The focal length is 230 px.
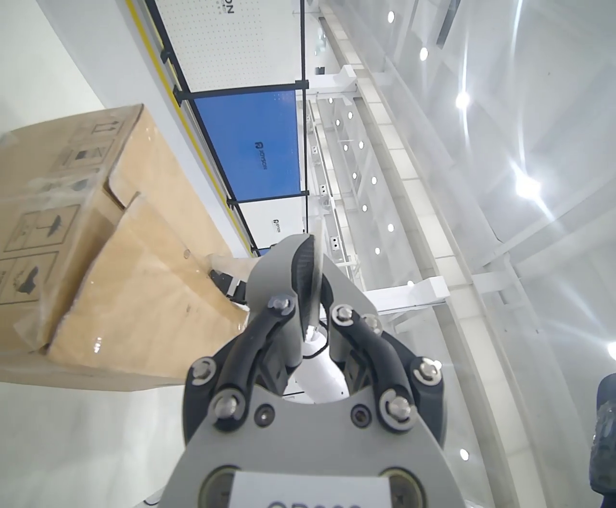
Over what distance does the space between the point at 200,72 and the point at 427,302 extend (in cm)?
600.4

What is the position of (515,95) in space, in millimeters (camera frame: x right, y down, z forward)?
(3735, -2972, 3928)

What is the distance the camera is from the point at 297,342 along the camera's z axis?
3.78 inches

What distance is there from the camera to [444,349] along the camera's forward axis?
590.1 cm

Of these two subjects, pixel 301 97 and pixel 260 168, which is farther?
pixel 260 168

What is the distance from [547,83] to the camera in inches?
133.89

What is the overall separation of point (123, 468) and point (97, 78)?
5.423 ft

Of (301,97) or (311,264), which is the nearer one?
(311,264)

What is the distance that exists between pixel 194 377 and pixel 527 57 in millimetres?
6207

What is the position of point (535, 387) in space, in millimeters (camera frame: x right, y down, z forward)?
(4583, 2777, 4359)

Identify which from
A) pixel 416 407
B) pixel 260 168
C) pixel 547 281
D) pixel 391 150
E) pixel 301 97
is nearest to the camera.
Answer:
pixel 416 407

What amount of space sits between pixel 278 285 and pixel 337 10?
1140.9 centimetres

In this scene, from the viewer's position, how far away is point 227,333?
14.59 inches

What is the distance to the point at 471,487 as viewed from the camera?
4.731 metres

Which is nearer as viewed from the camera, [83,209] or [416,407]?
[416,407]

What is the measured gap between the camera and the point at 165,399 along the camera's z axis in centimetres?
44.4

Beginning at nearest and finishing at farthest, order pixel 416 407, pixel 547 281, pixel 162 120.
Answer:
pixel 416 407, pixel 162 120, pixel 547 281

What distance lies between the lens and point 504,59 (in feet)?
12.804

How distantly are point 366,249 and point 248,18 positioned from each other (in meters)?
6.447

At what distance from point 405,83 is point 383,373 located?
805.4 cm

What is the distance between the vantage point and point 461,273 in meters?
5.484

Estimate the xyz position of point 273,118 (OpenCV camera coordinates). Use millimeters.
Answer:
(-410, -1344, 2244)

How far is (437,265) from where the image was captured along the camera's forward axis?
5468 millimetres
